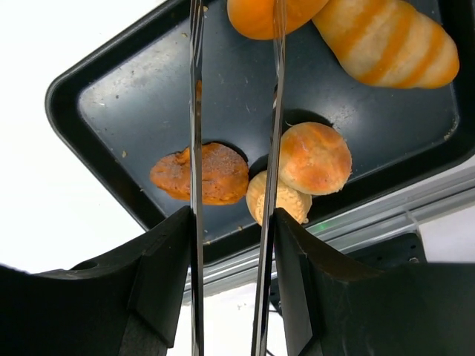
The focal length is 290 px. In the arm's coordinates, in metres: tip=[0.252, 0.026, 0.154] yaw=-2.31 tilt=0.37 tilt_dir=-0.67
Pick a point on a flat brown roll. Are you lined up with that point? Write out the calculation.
Flat brown roll: at (223, 174)
Going straight down, the gripper lands at: (242, 124)
Offset right in the image ≈ -0.017 m
Offset up in the image ≈ -0.037 m
Image right, in the arm's axes = (cos(yaw), sin(yaw)) = (cos(-2.31), sin(-2.31)) = (-0.674, -0.739)
Image up, in the arm's axes = (-sin(yaw), cos(yaw)) = (0.739, -0.674)
Move = offset right × image right + offset up × image up = -0.017 × (-0.674, -0.739) + (-0.037) × (0.739, -0.674) = (-0.016, 0.038) m
Target = tip + move = (0.252, 0.026) + (-0.016, 0.038) = (0.236, 0.064) m
Length of the move = √((-0.016)² + 0.038²) = 0.041 m
Lined up (within 0.02 m)? 0.041 ≥ 0.02, so no
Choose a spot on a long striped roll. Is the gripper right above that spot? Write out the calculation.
Long striped roll: at (386, 41)
Going straight down, the gripper lands at: (242, 124)
Offset right in the image ≈ 0.102 m
Offset up in the image ≈ 0.075 m
Image right, in the arm's axes = (cos(yaw), sin(yaw)) = (cos(-2.31), sin(-2.31)) = (-0.674, -0.739)
Image up, in the arm's axes = (-sin(yaw), cos(yaw)) = (0.739, -0.674)
Move = offset right × image right + offset up × image up = 0.102 × (-0.674, -0.739) + 0.075 × (0.739, -0.674) = (-0.013, -0.126) m
Target = tip + move = (0.252, 0.026) + (-0.013, -0.126) = (0.239, -0.100) m
Length of the move = √((-0.013)² + (-0.126)²) = 0.127 m
Lined up (within 0.02 m)? 0.127 ≥ 0.02, so no
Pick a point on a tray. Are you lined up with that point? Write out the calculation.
Tray: at (112, 111)
Going straight down, the gripper lands at: (242, 124)
Offset right in the image ≈ -0.120 m
Offset up in the image ≈ 0.012 m
Image right, in the arm's axes = (cos(yaw), sin(yaw)) = (cos(-2.31), sin(-2.31)) = (-0.674, -0.739)
Image up, in the arm's axes = (-sin(yaw), cos(yaw)) = (0.739, -0.674)
Move = offset right × image right + offset up × image up = -0.120 × (-0.674, -0.739) + 0.012 × (0.739, -0.674) = (0.090, 0.081) m
Target = tip + move = (0.252, 0.026) + (0.090, 0.081) = (0.342, 0.107) m
Length of the move = √(0.090² + 0.081²) = 0.121 m
Lined up (within 0.02 m)? 0.121 ≥ 0.02, so no
